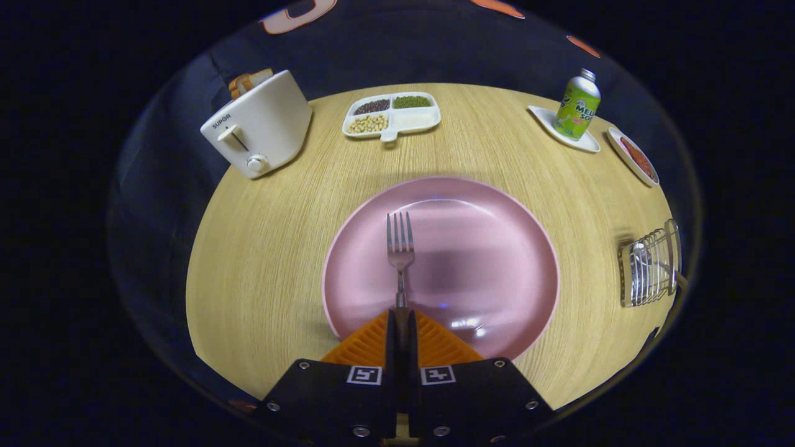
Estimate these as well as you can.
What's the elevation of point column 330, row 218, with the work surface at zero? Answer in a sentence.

It's 0.0 cm up.

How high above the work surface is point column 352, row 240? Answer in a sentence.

It's 1.9 cm up.

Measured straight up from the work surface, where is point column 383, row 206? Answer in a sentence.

It's 2.1 cm up.

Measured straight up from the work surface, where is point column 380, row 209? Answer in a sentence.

Its height is 2.0 cm.

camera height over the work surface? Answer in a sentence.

It's 18.5 cm up.

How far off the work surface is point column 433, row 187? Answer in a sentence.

Its height is 2.4 cm.

